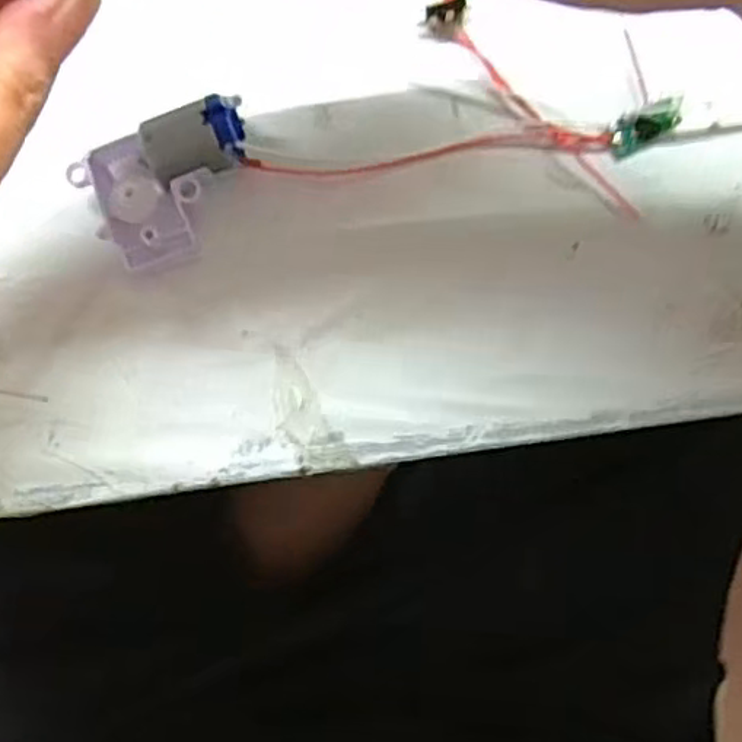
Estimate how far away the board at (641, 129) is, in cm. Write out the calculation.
Edges: (609, 144), (682, 111)
Actual size ≈ 2.2 cm
Size in the image = √((682 − 609)² + (144 − 111)²) = 80 px
Focal length ≈ 830 px
Depth = focal length × actual size ÷ size in the image = 830 × 2.2 ÷ 80 = 22.8 cm
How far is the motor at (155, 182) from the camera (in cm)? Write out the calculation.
Edges: (74, 187), (238, 99)
Actual size ≈ 5.2 cm
Size in the image = √((238 − 74)² + (187 − 99)²) = 186 px
Depth = focal length × actual size ÷ size in the image = 830 × 5.2 ÷ 186 = 23.2 cm
